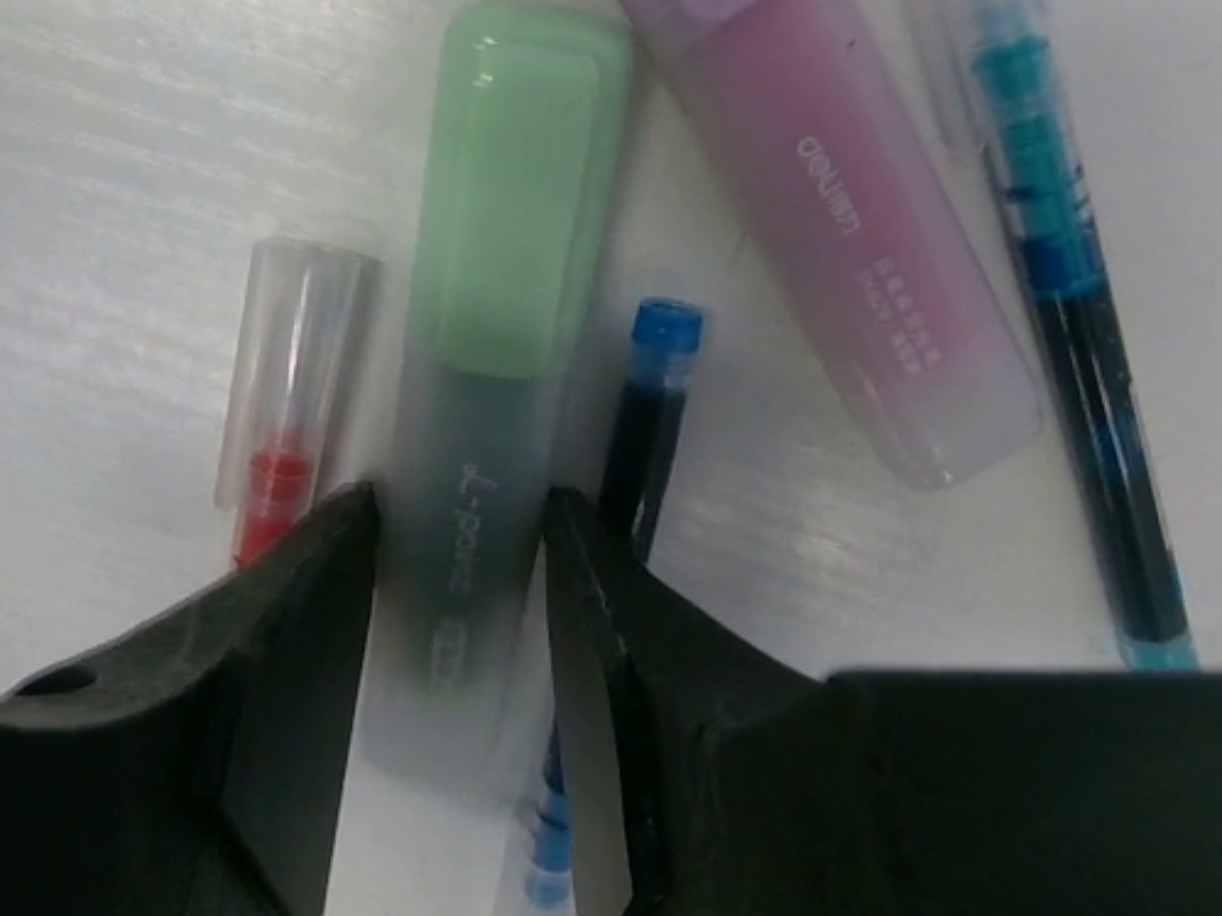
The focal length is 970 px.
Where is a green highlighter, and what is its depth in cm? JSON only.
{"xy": [535, 77], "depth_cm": 11.3}
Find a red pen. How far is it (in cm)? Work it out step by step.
Location: (307, 285)
Opposite edges: (231, 393), (331, 418)
Size in the image = sqrt((331 - 231)^2 + (418 - 393)^2) = 103 px
True size ≈ 1.5 cm
Depth = focal length * true size / size in the image = 970 * 1.5 / 103 = 14.1 cm
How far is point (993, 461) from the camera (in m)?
0.136
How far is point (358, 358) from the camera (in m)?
0.140
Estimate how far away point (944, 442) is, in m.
0.134
